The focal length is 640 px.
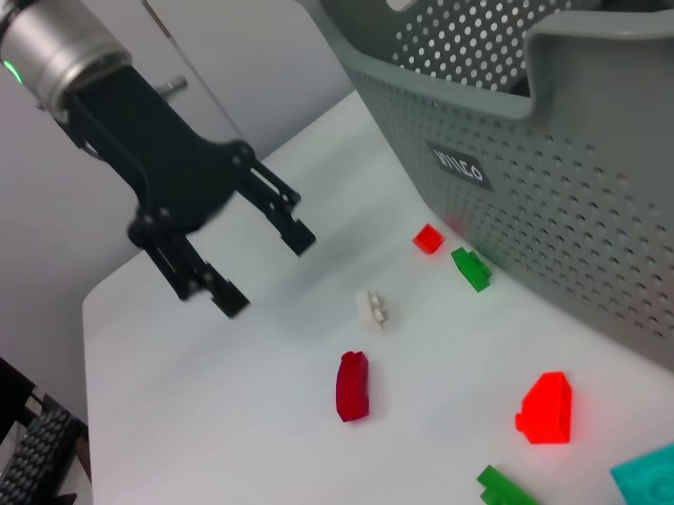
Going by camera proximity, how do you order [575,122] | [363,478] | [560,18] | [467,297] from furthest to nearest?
[467,297], [363,478], [575,122], [560,18]

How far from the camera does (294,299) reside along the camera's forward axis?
519mm

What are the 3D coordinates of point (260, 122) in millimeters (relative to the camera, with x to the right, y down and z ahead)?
(-102, -165, 793)

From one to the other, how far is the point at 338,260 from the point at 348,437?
177 mm

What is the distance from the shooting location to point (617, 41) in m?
0.165

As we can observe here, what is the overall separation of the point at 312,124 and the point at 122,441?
42.6 cm

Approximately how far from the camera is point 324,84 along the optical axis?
800 millimetres

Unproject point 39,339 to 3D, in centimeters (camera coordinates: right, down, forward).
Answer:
(-38.0, 10.6, 80.6)

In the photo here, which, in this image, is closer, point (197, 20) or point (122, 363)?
point (122, 363)

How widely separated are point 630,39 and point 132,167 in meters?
0.271

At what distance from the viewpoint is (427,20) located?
1.569 feet

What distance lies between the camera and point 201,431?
45.9 cm

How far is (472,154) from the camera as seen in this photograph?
0.304 m

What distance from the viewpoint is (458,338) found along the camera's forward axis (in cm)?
39.0

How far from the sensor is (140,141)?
36.0 cm

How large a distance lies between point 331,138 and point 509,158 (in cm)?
45.3

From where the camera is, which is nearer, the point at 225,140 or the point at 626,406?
the point at 626,406

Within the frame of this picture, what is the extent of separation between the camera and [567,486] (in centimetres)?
28.9

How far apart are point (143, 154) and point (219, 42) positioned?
1.396ft

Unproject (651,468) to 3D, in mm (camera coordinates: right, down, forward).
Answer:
(126, 87, 262)

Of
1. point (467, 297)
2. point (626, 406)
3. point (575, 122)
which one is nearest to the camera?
point (575, 122)

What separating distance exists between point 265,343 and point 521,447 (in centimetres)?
23.4

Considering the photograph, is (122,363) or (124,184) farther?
(124,184)
